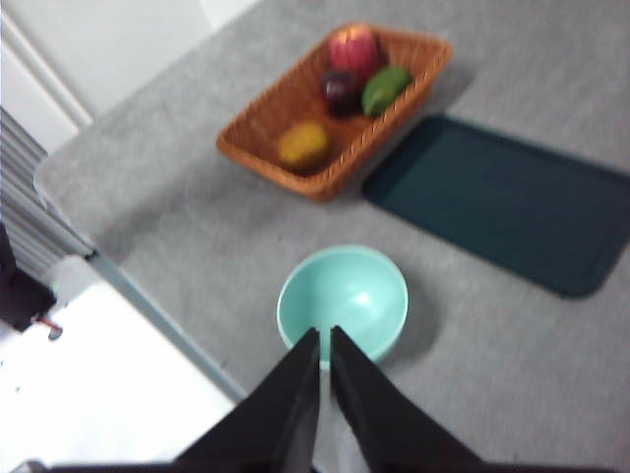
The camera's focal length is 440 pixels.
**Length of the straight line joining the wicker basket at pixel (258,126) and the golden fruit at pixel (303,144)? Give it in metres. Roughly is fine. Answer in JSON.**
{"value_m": 0.09}

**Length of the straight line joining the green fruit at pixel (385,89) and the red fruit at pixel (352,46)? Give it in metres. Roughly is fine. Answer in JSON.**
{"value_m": 0.09}

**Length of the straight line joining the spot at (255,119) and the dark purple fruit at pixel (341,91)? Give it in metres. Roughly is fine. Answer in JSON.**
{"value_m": 0.12}

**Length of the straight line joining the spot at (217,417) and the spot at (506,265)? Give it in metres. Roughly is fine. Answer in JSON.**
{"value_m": 0.31}

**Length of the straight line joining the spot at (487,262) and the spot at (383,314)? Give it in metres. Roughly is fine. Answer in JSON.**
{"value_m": 0.12}

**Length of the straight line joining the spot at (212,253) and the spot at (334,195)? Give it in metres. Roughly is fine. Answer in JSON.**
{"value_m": 0.16}

